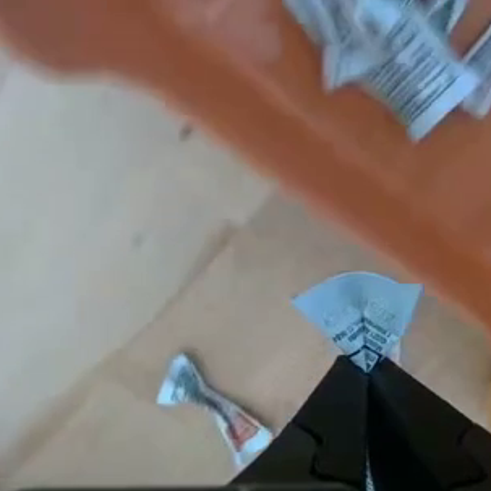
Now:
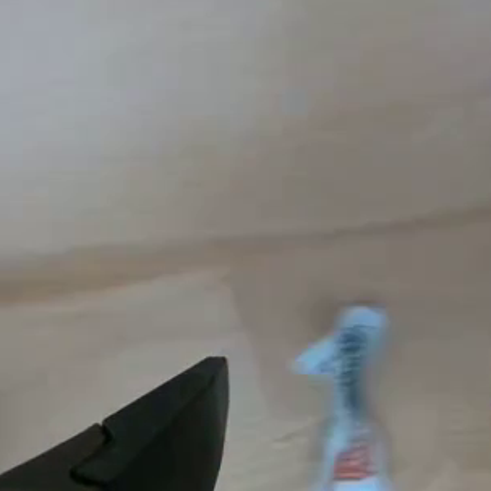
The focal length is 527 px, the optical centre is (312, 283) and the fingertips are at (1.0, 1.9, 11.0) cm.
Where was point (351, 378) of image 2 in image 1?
[197, 391]
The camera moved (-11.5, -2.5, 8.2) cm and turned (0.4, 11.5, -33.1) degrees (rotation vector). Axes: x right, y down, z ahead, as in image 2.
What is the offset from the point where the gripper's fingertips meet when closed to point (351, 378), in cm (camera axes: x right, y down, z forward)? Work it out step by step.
Match in image 1: (197, 391)
Lens distortion: small
With the camera's turn undone = (197, 391) rotated by (-0.4, -11.5, 33.1) degrees = (39, 285)
Disparity in x = 39 − 351 = -312 px
Pixels from centre = 39 − 312 = -273 px
Depth = (focal length × move right − pixels from centre × move ahead) / disparity = (527 × (-11.5) − (-273) × 8.2) / (-312) = (-6060.5 − (-2238.6)) / (-312) = -3821.9 / (-312) = 12.2 cm
Right of the camera = (x − centre x) × depth / focal length = (351 − 312) × 12.2 / 527 = 0.9 cm
Down from the camera = (y − centre y) × depth / focal length = (378 − 283) × 12.2 / 527 = 2.2 cm
Offset = (right, down, depth) − fingertips = (0.9, 2.2, 12.2) − (1.0, 1.9, 11.0) = (-0.1, 0.3, 1.2) cm
Would the fingertips close on that exact spot? maybe
